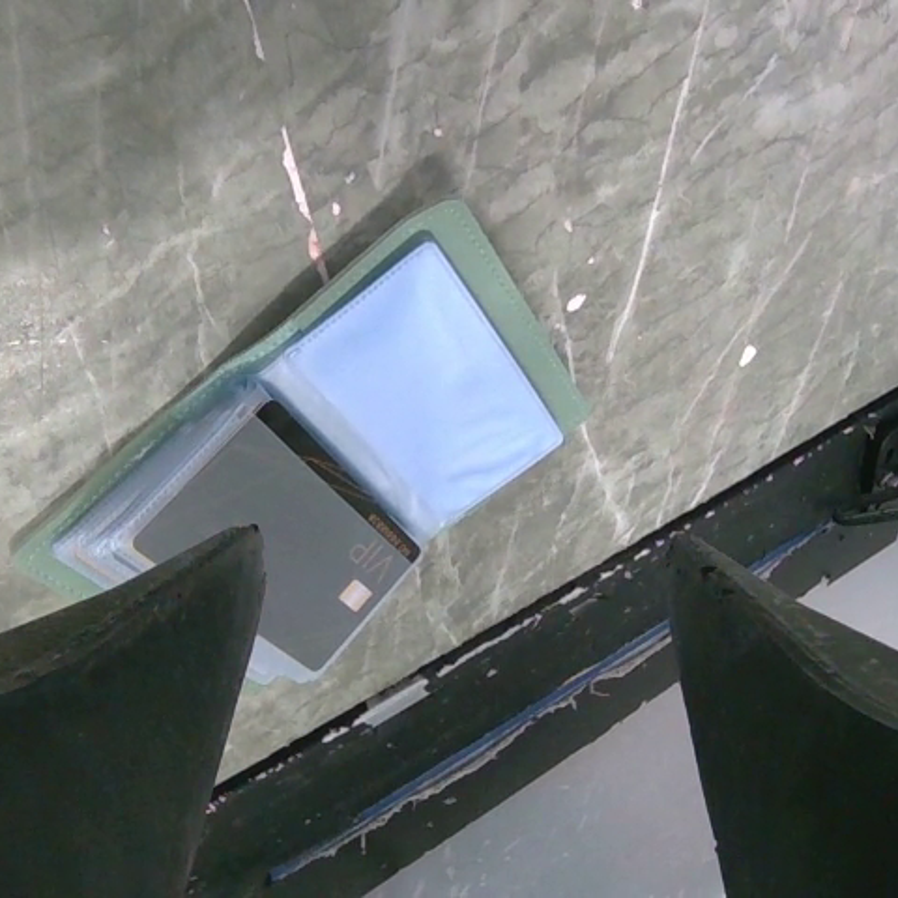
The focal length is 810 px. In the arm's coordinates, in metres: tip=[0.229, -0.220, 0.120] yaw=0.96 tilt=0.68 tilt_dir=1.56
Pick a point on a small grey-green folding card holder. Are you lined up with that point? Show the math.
Small grey-green folding card holder: pixel (506, 318)
Where the gripper would land, going straight down: (273, 361)
Error right in the picture ~ 0.072 m
Error up in the picture ~ -0.001 m
Picture right, in the arm's axes = (cos(yaw), sin(yaw)) = (cos(0.96), sin(0.96)) = (0.574, 0.819)
Picture up, in the arm's axes = (-sin(yaw), cos(yaw)) = (-0.819, 0.574)
Move = error right * picture right + error up * picture up = 0.072 * (0.574, 0.819) + (-0.001) * (-0.819, 0.574) = (0.042, 0.058) m
Goal = tip + move = (0.229, -0.220) + (0.042, 0.058) = (0.271, -0.162) m
Distance to move = sqrt(0.042**2 + 0.058**2) = 0.072 m
Lined up (within 0.02 m)? 0.072 >= 0.02, so no
